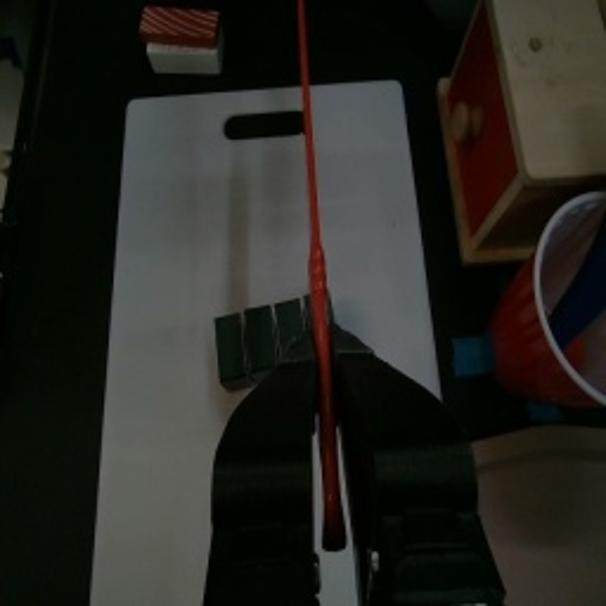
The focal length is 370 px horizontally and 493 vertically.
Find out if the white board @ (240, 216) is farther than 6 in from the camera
Yes.
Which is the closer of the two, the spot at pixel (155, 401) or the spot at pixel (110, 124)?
spot at pixel (155, 401)
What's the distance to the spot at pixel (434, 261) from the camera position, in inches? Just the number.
12.9
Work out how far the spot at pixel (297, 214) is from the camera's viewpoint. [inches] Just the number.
13.3
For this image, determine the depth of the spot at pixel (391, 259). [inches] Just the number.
12.9
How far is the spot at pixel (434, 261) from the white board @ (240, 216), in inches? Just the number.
7.0
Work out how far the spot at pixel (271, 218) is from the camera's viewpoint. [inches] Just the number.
13.3
